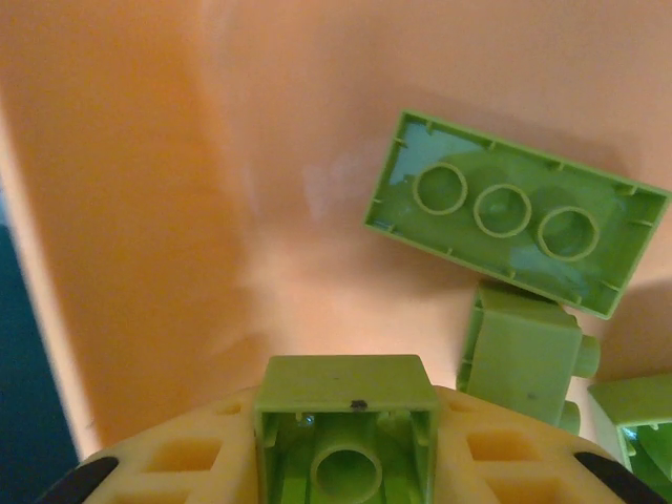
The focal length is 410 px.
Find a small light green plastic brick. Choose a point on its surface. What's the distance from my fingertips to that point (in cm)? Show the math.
Where the fingertips would meet: pixel (344, 407), depth ≈ 9.3 cm
Small light green plastic brick: pixel (347, 420), depth ≈ 7.6 cm
Ahead = object depth - fingertip depth = 7.6 - 9.3 = -1.7 cm
Right of the fingertips ≈ 0.0 cm
Down from the fingertips ≈ -0.4 cm
Total distance = sqrt(ahead^2 + right^2 + down^2) = sqrt((-1.7)^2 + 0.0^2 + (-0.4)^2) = 1.7 cm
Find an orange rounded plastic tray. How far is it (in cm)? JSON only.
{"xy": [210, 158], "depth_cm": 12.3}
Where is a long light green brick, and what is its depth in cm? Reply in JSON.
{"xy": [515, 210], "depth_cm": 9.9}
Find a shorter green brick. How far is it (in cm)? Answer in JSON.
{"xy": [525, 357], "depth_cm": 8.4}
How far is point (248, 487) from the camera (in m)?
0.064
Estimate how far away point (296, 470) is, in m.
0.077
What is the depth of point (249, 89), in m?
0.122
